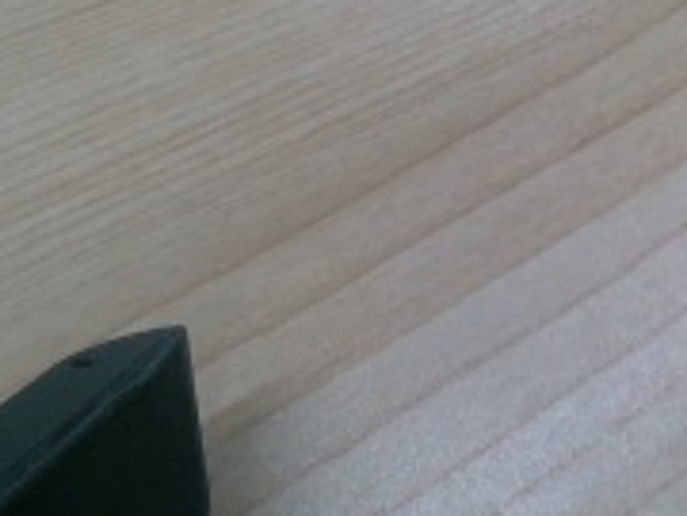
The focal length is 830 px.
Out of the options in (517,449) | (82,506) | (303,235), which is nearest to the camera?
(82,506)

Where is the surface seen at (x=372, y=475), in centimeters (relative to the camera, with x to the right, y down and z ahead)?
(0.4, 2.6, 9.8)

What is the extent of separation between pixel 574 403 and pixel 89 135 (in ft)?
0.264

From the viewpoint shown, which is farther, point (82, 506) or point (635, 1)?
point (635, 1)

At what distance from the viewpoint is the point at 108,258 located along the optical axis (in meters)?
0.120

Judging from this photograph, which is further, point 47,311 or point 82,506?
point 47,311

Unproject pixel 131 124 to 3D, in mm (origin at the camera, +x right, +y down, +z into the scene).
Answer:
(-30, -19, 131)

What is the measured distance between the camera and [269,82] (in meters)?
0.131

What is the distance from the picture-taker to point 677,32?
0.123m

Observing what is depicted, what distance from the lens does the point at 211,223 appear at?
12.0 centimetres

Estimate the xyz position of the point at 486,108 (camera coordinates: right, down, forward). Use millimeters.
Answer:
(21, -22, 122)

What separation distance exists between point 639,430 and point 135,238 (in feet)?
0.235

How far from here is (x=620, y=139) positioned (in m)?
0.115

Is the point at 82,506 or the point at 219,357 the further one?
the point at 219,357

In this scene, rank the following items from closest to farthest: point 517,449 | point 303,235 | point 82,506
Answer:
point 82,506
point 517,449
point 303,235

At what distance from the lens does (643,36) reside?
0.124 m

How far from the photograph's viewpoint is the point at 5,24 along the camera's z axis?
0.479ft

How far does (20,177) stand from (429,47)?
0.062 metres

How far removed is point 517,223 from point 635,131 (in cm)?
2.3

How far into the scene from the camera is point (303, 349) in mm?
108

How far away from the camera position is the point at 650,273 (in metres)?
0.104

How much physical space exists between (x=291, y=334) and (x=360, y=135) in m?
0.032

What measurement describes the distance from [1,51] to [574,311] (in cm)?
9.8
